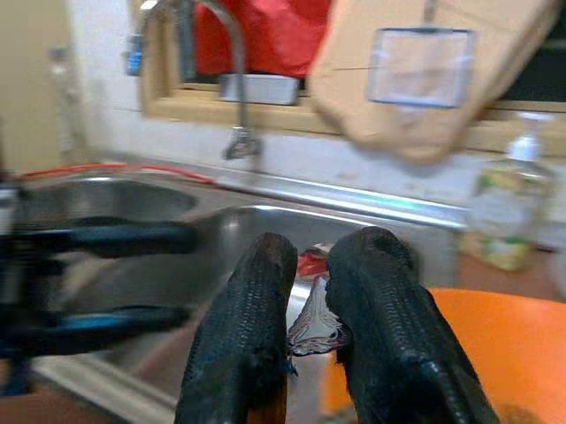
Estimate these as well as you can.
What's the distance from my viewpoint to the thin silver utensil at pixel x=315, y=327? about 8.6 cm
Tell me the distance between the camera and pixel x=110, y=288. about 42.0 cm
How far is pixel x=359, y=116 from me, looking through this camera? about 58.2 cm
What depth would a depth sensor at the camera report for pixel x=49, y=260? about 20.2 cm
Compared to pixel x=181, y=227, how much farther from the lens is pixel x=252, y=105? about 50.2 cm
i need the depth for pixel x=412, y=39 about 49.6 cm
Could you tell me how far apart the thin silver utensil at pixel x=315, y=327 and pixel x=181, y=227 really are? about 13.3 cm
Estimate how far from the lens pixel x=109, y=145 is. about 89.3 cm
